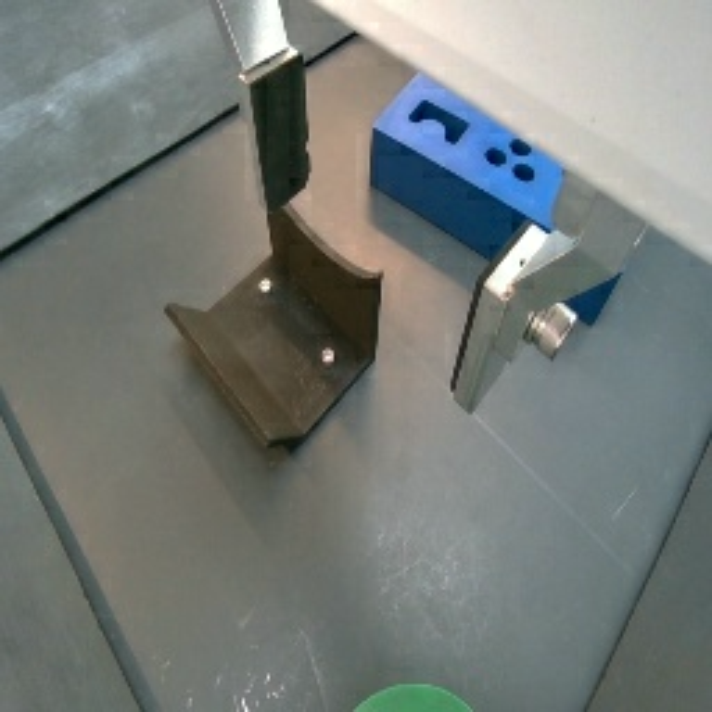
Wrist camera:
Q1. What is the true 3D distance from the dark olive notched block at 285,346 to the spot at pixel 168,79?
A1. Roughly 0.277m.

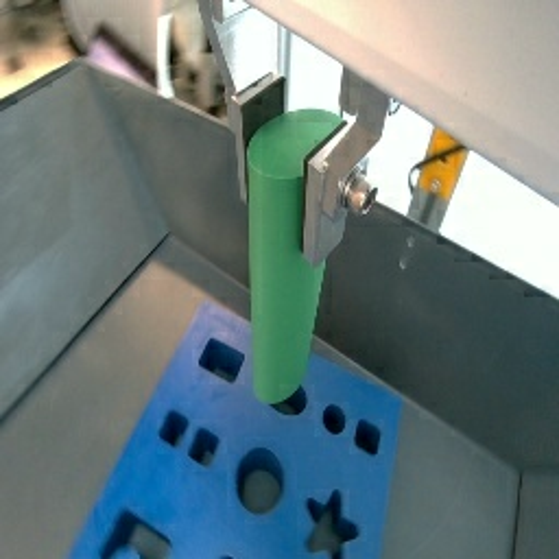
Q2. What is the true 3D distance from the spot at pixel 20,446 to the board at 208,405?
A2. Roughly 0.209m.

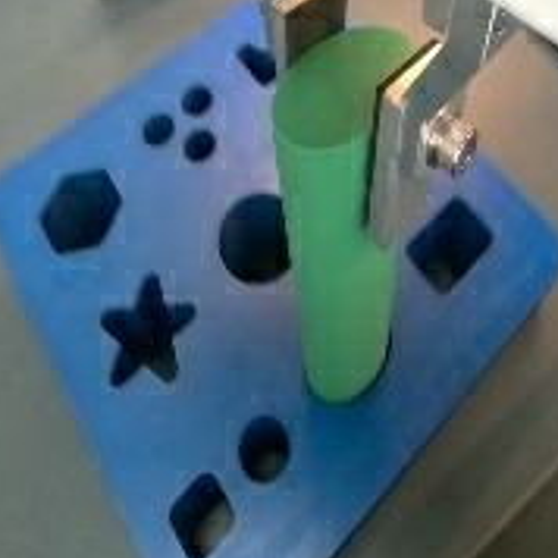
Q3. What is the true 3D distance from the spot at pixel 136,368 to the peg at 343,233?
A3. Roughly 0.149m.

